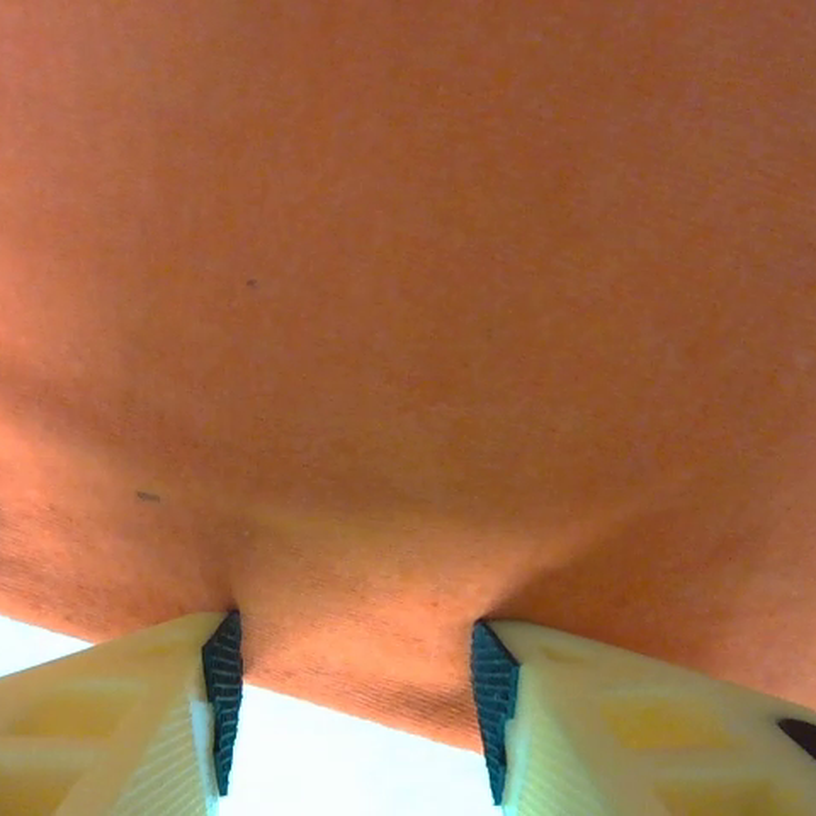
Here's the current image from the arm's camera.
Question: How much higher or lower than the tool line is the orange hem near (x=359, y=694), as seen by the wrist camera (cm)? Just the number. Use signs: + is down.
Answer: 0.8

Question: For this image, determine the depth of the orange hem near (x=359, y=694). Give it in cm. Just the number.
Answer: 9.6

